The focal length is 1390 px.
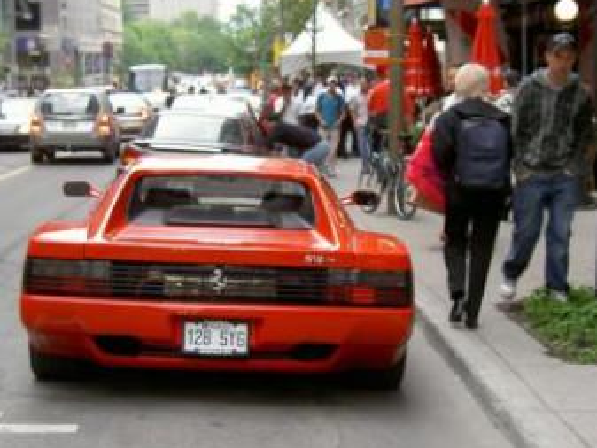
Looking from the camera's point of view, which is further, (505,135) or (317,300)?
(505,135)

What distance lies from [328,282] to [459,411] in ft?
3.46

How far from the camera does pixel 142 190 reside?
8.58 m

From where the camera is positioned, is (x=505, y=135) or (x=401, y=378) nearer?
(x=401, y=378)

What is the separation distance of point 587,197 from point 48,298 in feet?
37.1

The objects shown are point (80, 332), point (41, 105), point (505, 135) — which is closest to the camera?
point (80, 332)

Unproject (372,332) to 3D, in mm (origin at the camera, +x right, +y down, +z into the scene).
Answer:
(392, 571, 7375)

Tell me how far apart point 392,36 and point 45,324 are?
11.5 m

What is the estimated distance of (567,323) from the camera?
9178mm

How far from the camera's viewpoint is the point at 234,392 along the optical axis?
7.91 m

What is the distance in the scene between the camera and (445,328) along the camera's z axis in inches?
376

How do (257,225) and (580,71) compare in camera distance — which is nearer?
(257,225)

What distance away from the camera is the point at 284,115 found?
27.3m

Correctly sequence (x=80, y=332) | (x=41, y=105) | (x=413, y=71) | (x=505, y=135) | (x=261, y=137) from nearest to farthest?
(x=80, y=332)
(x=505, y=135)
(x=261, y=137)
(x=413, y=71)
(x=41, y=105)

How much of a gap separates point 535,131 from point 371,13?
32280 millimetres

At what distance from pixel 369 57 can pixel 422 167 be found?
37.2ft

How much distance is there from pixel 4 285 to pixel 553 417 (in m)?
6.32

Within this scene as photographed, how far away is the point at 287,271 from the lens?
24.1 ft

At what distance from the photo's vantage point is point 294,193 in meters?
8.51

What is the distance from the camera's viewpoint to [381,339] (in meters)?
7.41

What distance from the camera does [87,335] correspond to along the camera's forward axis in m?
7.37

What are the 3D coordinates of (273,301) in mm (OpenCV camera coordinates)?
(-132, 412, 7357)

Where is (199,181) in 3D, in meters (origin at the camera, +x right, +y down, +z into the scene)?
(-0.66, -0.28, 9.28)
